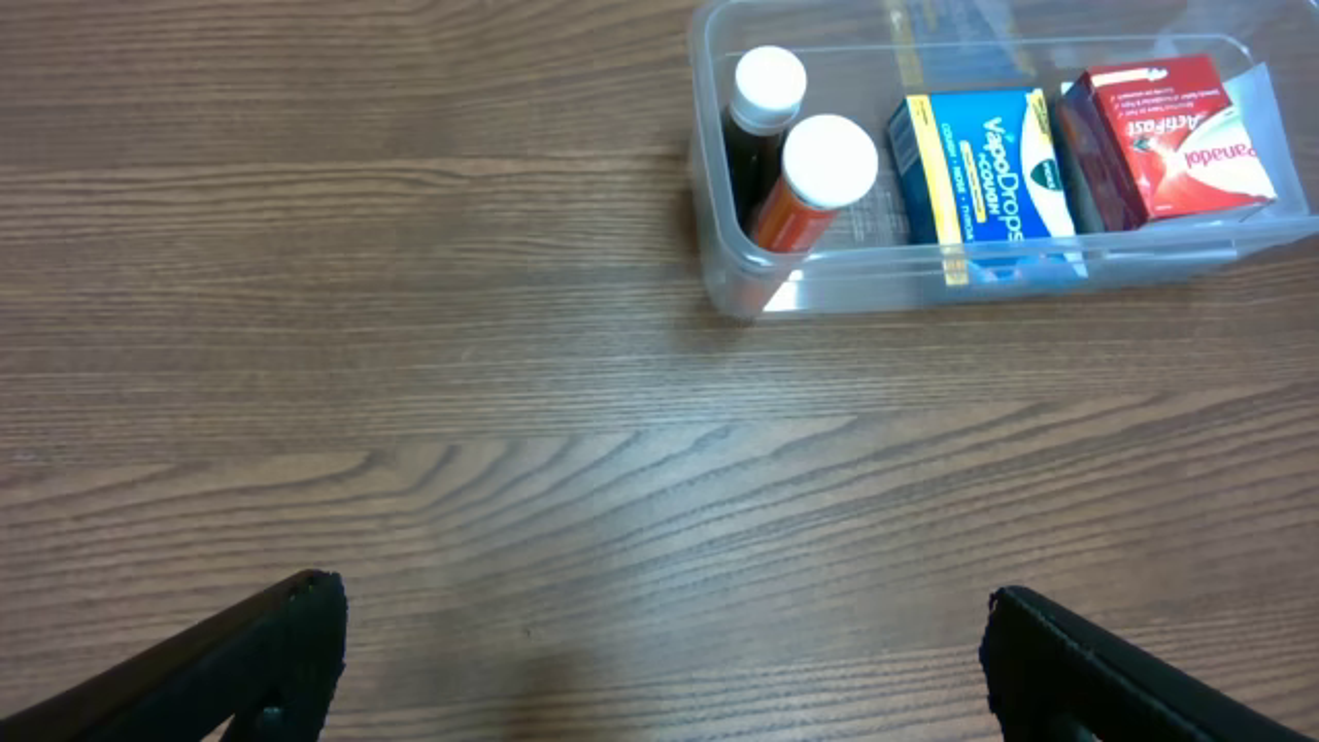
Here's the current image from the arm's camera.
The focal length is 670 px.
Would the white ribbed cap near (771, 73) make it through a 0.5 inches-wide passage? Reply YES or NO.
NO
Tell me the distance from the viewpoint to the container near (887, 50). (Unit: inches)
13.1 inches
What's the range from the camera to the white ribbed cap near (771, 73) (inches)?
10.6 inches
